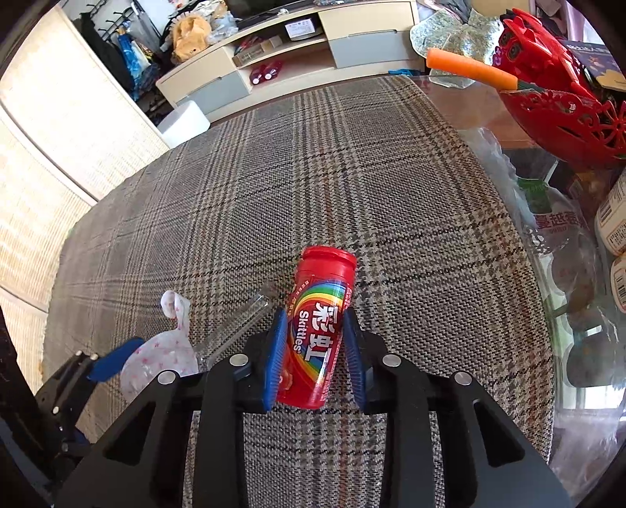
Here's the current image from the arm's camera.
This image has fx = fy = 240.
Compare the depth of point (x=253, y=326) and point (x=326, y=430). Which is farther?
It's point (x=253, y=326).
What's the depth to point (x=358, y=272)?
Its depth is about 15.4 centimetres.
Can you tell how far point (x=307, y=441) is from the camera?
11.5 centimetres.
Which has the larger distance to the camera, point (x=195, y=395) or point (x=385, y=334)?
Point (x=385, y=334).
